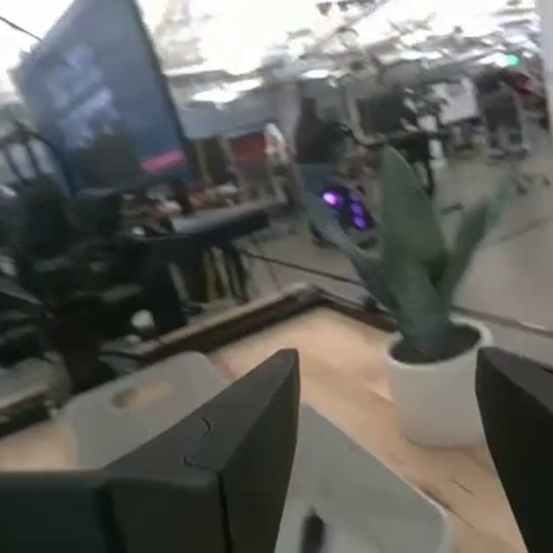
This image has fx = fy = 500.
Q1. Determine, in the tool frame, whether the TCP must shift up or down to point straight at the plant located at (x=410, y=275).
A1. down

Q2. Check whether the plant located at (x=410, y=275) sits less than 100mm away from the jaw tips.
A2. nope

